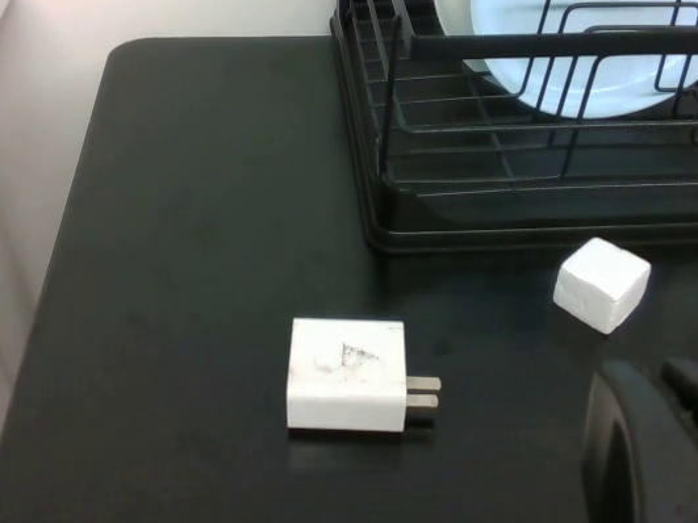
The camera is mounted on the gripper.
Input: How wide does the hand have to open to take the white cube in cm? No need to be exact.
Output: about 5 centimeters
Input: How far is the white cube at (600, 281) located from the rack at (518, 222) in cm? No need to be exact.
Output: about 7 centimeters
